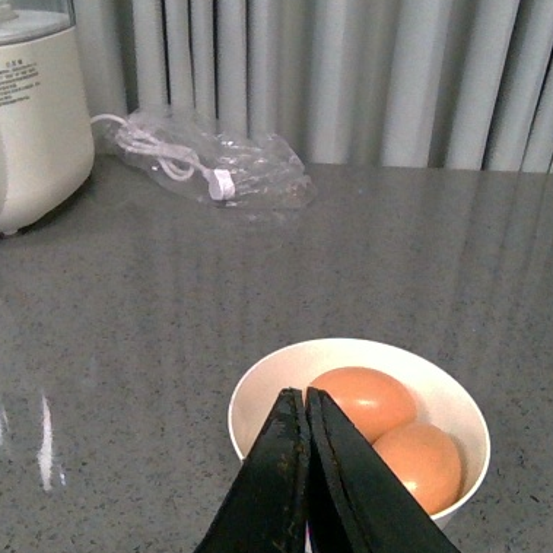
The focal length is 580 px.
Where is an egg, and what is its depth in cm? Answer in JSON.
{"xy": [422, 455], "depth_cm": 25.0}
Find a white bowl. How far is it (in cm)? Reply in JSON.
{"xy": [448, 407], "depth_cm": 28.5}
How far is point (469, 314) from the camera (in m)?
0.428
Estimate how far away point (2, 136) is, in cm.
46.1
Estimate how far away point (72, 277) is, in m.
0.469
